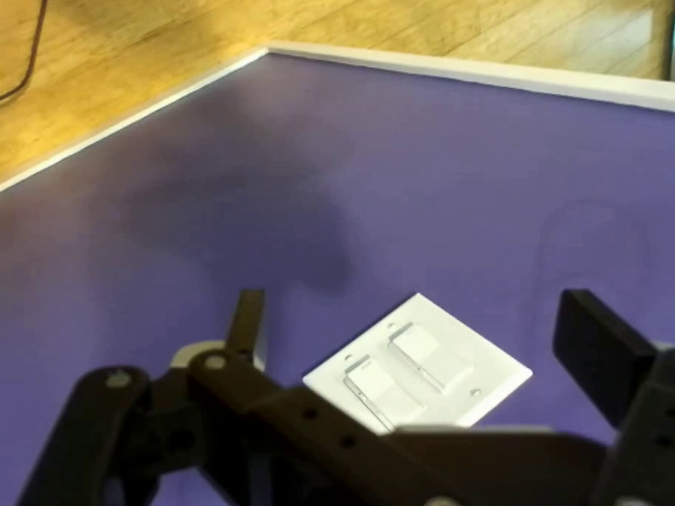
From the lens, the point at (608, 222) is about 47.5 centimeters away.
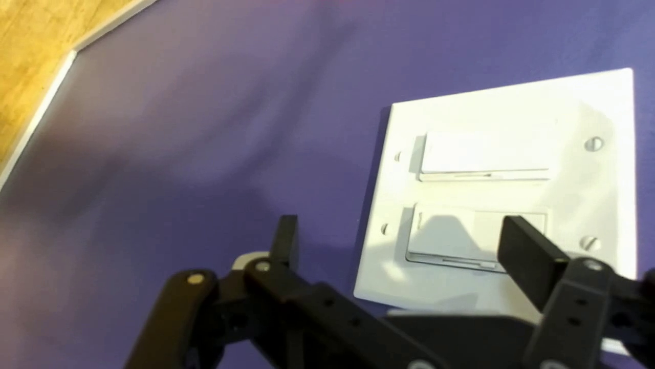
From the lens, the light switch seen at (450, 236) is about 19.1 centimeters away.
